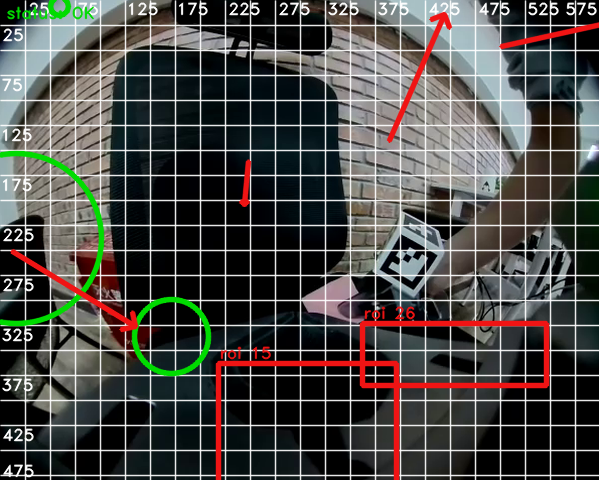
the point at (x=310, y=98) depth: 30.2cm
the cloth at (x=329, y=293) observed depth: 28.0cm
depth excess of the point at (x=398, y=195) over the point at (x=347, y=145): 9.9cm
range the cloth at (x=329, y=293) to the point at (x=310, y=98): 46.5cm
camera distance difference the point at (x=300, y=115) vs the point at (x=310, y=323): 20.5cm
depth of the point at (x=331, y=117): 34.0cm
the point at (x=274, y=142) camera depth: 26.6cm
